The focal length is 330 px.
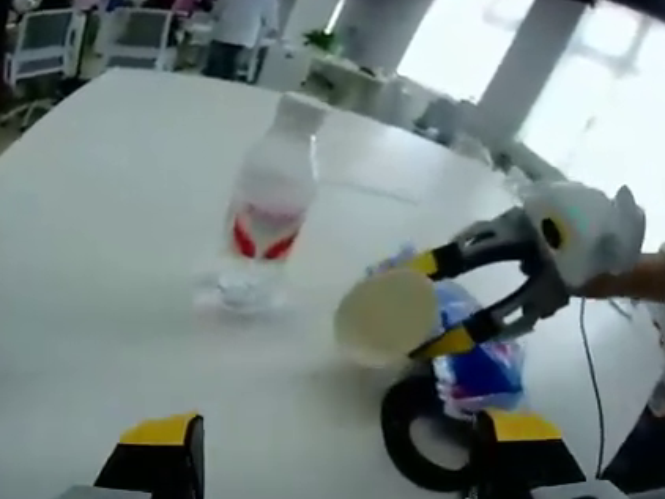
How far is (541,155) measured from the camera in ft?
7.53

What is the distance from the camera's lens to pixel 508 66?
8.137 ft

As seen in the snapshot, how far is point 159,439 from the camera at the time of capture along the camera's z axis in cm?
8.0

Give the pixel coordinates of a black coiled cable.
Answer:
(413, 430)

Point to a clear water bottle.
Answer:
(260, 213)

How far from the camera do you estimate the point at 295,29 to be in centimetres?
447.3

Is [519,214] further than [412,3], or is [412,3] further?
[412,3]

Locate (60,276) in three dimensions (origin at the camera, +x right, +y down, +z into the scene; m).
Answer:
(-0.234, 0.017, 0.218)

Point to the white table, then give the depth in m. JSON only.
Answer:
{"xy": [60, 266], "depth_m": 0.224}

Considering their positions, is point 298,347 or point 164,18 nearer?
point 298,347

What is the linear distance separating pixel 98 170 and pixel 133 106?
0.924 feet

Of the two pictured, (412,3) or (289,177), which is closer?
(289,177)

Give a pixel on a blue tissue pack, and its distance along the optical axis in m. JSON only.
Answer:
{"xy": [482, 361], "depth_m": 0.266}

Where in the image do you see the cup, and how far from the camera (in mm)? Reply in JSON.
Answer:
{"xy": [383, 315], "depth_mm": 217}

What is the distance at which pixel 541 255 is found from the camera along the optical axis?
0.719 ft

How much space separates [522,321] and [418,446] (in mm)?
127

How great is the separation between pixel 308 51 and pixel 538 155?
225.6 cm

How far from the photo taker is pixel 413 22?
3.77 meters

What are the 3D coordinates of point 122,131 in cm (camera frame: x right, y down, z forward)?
(-34.0, -20.1, 44.5)

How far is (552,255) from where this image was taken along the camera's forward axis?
19.8 centimetres

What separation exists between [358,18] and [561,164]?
14.750 feet

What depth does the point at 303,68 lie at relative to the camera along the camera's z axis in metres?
2.76
